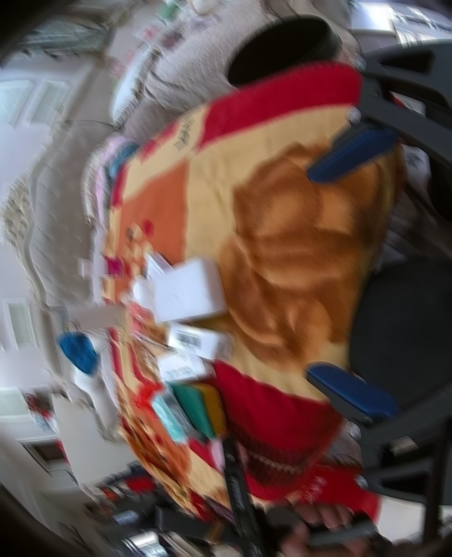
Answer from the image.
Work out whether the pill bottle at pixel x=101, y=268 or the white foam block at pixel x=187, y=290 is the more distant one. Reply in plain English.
The pill bottle is further.
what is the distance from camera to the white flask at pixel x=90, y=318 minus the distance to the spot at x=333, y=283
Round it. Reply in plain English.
Just about 10 inches.
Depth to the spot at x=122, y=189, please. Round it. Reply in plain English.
I'd say 18 inches.
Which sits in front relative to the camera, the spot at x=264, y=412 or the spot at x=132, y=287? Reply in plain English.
That's the spot at x=264, y=412.
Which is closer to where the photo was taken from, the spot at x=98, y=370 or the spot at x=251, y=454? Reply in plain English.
Should be the spot at x=251, y=454.
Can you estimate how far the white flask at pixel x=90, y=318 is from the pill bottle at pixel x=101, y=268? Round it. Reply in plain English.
That's roughly 5 inches.
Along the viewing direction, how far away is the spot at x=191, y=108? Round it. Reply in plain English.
35 inches.
